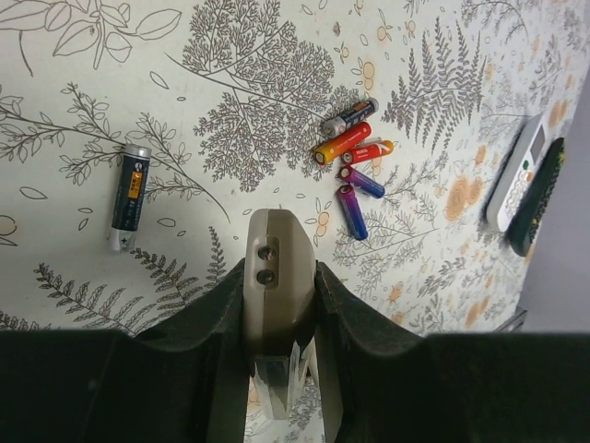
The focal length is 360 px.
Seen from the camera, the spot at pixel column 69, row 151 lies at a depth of 12.9 cm.
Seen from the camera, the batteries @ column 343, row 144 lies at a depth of 21.1 cm.
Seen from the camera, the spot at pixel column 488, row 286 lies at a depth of 50.8 cm.
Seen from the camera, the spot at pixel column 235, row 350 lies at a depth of 9.0 cm.
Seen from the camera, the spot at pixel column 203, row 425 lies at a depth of 6.6 cm.
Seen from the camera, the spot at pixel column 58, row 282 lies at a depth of 13.8 cm.
